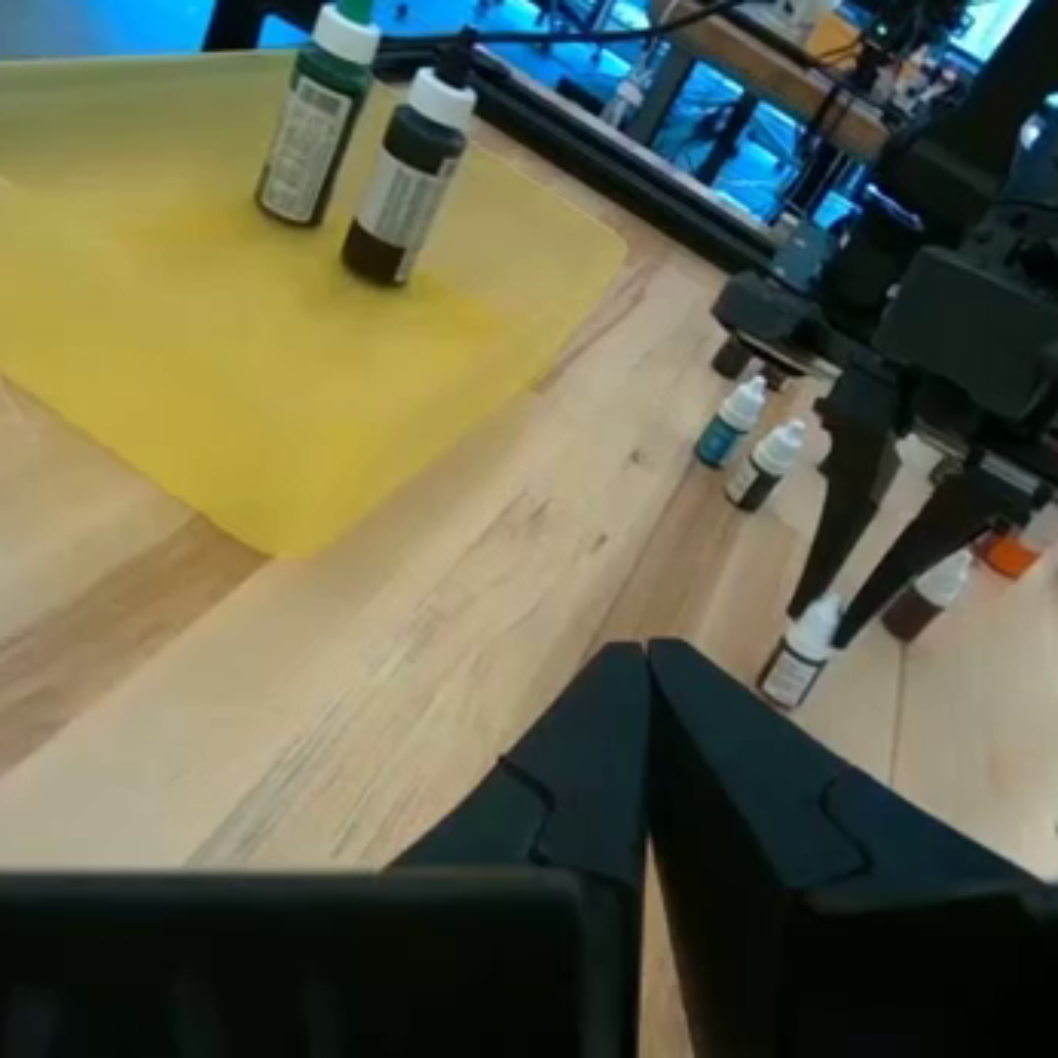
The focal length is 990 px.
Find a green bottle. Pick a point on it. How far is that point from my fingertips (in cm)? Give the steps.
Where the fingertips would meet: pixel (651, 690), depth ≈ 11.0 cm
Green bottle: pixel (331, 65), depth ≈ 43.3 cm
Forward = object depth - fingertip depth = 43.3 - 11.0 = 32.3 cm
Right of the fingertips ≈ -11.0 cm
Down from the fingertips ≈ -21.7 cm
Total distance = sqrt(forward^2 + right^2 + down^2) = sqrt(32.3^2 + (-11.0)^2 + (-21.7)^2) = 40.4 cm
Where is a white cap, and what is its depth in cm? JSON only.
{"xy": [441, 99], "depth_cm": 42.3}
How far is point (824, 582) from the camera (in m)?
0.355
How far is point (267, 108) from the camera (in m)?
0.469
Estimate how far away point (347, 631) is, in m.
0.299
